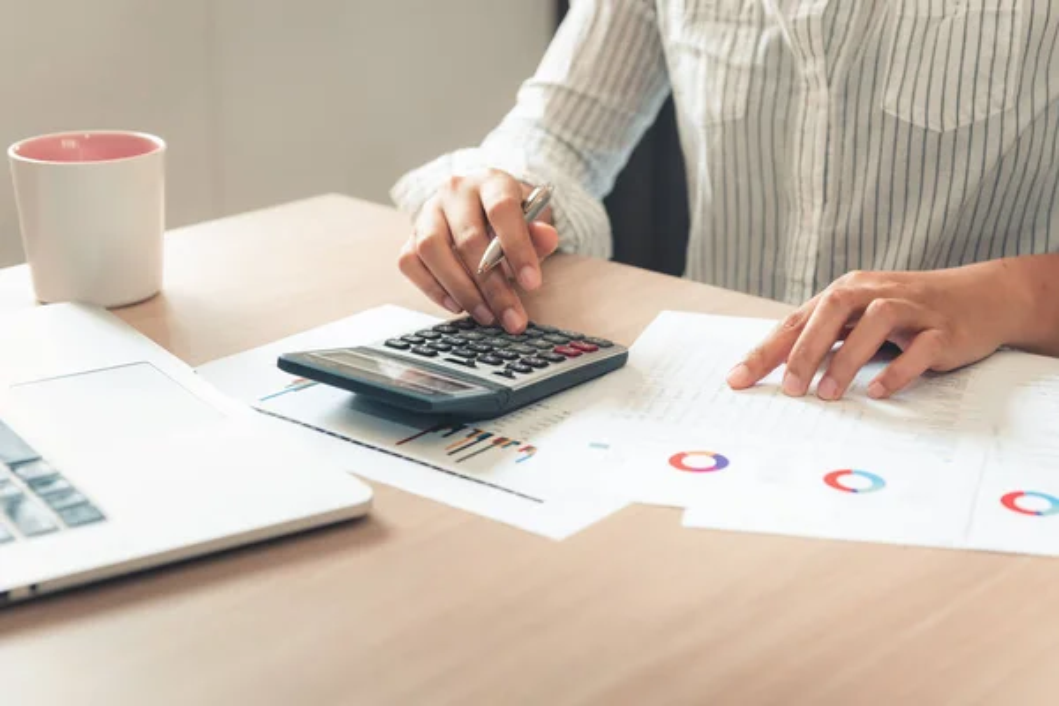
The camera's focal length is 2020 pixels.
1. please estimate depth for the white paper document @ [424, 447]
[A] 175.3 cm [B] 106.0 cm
[B] 106.0 cm
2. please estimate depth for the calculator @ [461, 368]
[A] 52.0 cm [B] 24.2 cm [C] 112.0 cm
[C] 112.0 cm
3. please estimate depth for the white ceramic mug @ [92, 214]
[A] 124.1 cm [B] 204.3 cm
[A] 124.1 cm
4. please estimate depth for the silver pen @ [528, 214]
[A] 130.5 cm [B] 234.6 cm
[A] 130.5 cm
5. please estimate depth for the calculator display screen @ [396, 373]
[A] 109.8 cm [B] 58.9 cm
[A] 109.8 cm
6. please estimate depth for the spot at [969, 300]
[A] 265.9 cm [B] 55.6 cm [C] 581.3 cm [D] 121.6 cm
[D] 121.6 cm
